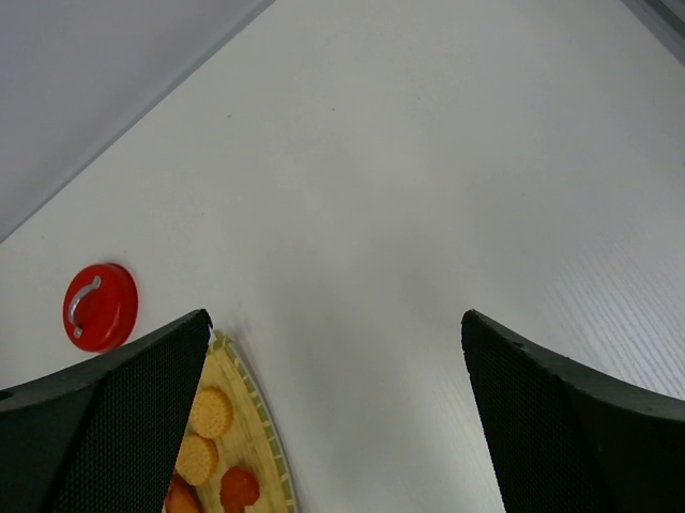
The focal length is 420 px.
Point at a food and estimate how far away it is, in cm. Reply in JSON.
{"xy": [198, 456], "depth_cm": 40.9}
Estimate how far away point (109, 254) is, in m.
0.53
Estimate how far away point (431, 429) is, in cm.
33.9
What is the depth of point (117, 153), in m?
0.55
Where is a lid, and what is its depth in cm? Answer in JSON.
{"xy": [101, 299], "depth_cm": 48.4}
